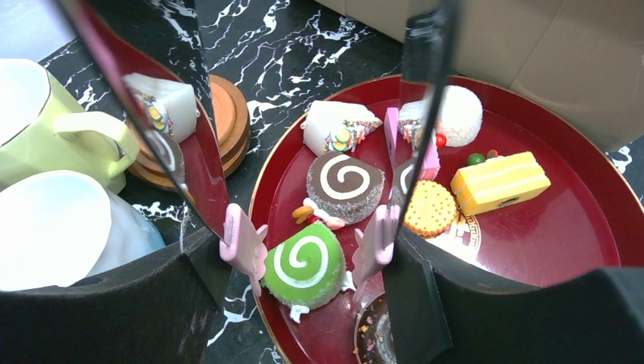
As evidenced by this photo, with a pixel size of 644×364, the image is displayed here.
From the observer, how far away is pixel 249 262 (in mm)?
134

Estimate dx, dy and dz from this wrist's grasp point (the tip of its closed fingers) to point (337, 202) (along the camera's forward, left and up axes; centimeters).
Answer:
(9.7, -1.9, 0.5)

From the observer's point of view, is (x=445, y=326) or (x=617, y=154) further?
(x=617, y=154)

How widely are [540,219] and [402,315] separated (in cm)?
22.6

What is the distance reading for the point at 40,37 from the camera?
404 mm

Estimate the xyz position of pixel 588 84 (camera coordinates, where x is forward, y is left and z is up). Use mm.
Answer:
(256, -209, 79)

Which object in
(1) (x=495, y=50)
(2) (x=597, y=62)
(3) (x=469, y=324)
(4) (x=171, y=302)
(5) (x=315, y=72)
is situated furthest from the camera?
(5) (x=315, y=72)

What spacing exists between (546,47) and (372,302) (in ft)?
0.786

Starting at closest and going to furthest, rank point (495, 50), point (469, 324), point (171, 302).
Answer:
point (469, 324), point (171, 302), point (495, 50)

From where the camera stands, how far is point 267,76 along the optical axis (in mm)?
358

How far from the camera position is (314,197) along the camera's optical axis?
0.833 feet

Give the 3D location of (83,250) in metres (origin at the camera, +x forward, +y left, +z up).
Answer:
(0.187, 0.137, -0.037)

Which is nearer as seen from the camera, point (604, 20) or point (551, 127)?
point (604, 20)

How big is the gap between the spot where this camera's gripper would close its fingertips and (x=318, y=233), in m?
0.087

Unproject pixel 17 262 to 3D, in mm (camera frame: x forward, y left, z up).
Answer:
(186, 174, -44)

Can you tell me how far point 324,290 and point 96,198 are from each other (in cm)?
15.4

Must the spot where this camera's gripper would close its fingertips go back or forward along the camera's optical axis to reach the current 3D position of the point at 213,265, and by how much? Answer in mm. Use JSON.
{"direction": "back", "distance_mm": 32}

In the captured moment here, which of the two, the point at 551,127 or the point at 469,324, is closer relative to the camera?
the point at 469,324

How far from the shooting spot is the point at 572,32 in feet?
0.779

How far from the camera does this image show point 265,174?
0.274 meters

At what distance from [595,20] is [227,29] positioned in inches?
13.99

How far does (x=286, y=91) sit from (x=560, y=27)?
0.785 feet

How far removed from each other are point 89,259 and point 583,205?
1.197 ft

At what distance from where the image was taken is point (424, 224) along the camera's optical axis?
0.849 feet

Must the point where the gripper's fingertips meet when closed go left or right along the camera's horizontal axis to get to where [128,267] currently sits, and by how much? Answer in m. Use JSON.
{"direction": "left", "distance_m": 0.044}

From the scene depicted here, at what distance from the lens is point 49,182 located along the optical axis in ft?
0.670

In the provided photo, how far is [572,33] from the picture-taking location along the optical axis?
238mm
